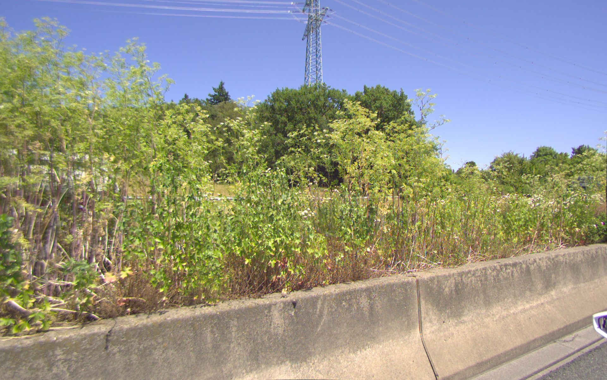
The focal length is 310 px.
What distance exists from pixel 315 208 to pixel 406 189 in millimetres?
902

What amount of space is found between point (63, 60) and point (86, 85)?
0.24 metres

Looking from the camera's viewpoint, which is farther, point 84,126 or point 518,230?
point 518,230

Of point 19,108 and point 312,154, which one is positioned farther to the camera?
point 312,154

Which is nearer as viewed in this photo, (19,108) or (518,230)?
(19,108)

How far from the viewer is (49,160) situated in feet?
5.56

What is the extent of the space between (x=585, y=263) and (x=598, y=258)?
568mm

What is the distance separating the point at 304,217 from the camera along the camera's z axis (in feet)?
11.0

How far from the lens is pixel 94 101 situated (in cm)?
243

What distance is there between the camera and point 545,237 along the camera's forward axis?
4466 millimetres

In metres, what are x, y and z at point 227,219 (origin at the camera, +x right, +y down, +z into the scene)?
(-0.56, 0.19, 2.24)

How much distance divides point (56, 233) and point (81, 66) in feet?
4.07

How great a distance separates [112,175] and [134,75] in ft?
2.66

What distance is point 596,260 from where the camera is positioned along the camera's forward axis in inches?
179

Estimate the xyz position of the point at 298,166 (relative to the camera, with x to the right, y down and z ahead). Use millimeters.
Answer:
(-96, -328, 4042)

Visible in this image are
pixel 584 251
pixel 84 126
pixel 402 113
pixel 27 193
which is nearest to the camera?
pixel 27 193

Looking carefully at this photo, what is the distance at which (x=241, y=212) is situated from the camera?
221 centimetres

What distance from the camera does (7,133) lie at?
71.0 inches

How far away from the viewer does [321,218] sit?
10.4 feet

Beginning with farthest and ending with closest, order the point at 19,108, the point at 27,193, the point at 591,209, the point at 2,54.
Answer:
1. the point at 591,209
2. the point at 2,54
3. the point at 27,193
4. the point at 19,108

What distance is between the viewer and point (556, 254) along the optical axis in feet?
12.9

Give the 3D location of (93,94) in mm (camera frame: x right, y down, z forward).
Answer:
(-1586, -700, 2324)

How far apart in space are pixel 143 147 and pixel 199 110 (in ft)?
1.64
